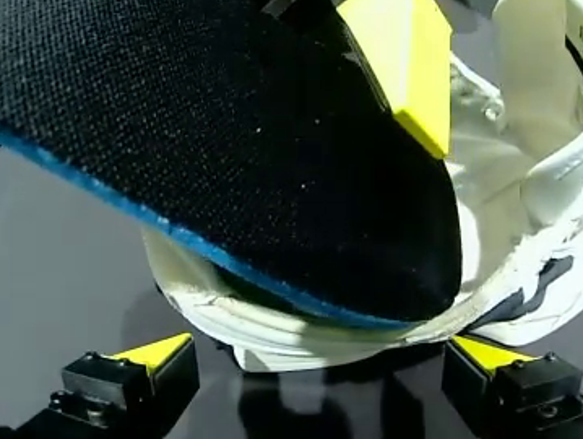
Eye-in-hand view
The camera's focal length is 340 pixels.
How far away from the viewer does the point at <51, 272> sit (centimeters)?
23.4
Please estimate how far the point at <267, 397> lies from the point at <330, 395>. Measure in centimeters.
3.5
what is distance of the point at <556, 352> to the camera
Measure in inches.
5.9
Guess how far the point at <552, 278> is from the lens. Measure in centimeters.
12.3
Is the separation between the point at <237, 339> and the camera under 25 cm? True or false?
true
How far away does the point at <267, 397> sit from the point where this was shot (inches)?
6.8
